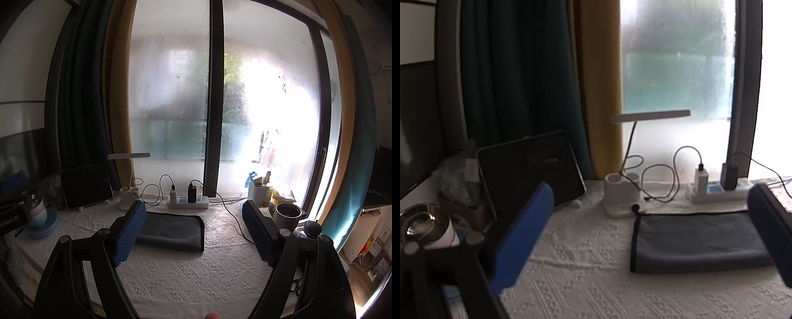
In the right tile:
Operator: Work out how far the power strip at pixel (718,191) is from the camera's viewpoint. I need it in centimeters. Leave out the unit.
Robot: 63
Operator: Work out how far the tablet at pixel (530,176) is from the camera's viewpoint. I need it in centimeters. Leave out the unit.
Robot: 60
Operator: Work out how far the white desk lamp at pixel (625,198) is from the camera's viewpoint. I need it in centimeters. Leave out the unit.
Robot: 64
Operator: Work out how far the white textured tablecloth at pixel (633,314) is from the camera's viewpoint. I need it in centimeters. Leave out the unit.
Robot: 35
Operator: Work out how far the dark grey towel at pixel (697,241) is from the camera's viewpoint. I need it in centimeters. Leave out the unit.
Robot: 48
Operator: Work out how far the point at (477,24) is from the camera's viewpoint. I need it in centimeters. Leave out the unit.
Robot: 55
Operator: what's the gap in depth from the point at (494,239) to the point at (458,224)
I need it in centimeters. Leave out the unit.
Robot: 46
